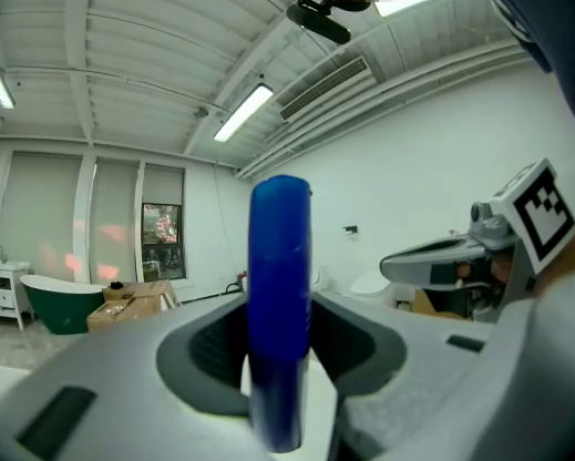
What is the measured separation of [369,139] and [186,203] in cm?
315.6

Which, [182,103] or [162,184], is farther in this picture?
[162,184]

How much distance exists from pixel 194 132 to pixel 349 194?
8.004ft

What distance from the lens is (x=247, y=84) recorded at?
1.495 m

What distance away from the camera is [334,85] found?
1409 mm

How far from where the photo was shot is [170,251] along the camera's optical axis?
257.8cm

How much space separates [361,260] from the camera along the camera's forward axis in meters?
2.138

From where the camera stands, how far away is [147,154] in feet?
7.312

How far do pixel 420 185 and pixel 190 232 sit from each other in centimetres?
351.2

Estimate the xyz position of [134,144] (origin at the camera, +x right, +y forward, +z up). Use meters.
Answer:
(-2.483, 1.896, 1.327)

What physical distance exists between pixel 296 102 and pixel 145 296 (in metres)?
2.581

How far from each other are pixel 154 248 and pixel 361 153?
3556 mm

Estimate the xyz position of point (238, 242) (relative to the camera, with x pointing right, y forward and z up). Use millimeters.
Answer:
(-998, 3362, -249)

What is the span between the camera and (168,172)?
2606 mm

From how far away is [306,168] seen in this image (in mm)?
2660

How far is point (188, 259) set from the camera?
2694mm

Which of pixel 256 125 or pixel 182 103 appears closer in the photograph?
pixel 182 103

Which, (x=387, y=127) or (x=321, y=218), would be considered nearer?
(x=387, y=127)

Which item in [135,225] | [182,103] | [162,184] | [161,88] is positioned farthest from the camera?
[162,184]

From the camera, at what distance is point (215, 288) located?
293.7cm

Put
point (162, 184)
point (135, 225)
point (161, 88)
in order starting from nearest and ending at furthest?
point (161, 88) → point (135, 225) → point (162, 184)

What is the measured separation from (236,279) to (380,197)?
289.4 centimetres

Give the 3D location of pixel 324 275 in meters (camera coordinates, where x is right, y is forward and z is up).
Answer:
(0.489, 2.216, -0.608)
